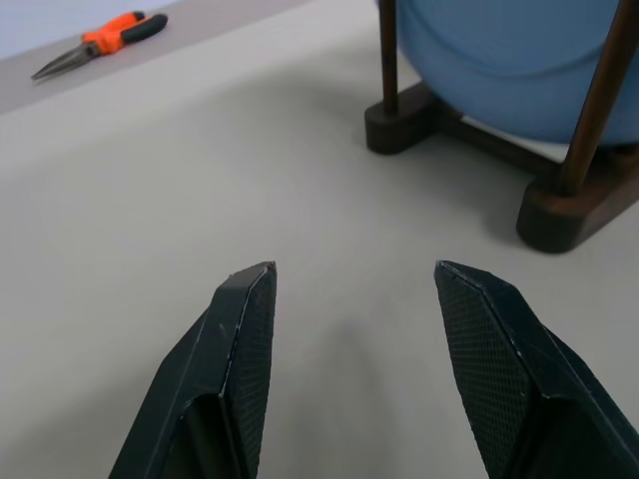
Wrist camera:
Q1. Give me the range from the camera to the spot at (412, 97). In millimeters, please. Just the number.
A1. 203

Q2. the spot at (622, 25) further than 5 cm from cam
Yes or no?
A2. Yes

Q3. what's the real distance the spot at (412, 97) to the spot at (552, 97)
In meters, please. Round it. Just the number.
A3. 0.08

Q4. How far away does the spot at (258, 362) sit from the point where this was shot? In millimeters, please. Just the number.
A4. 77

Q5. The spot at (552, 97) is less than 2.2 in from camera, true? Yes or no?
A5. No

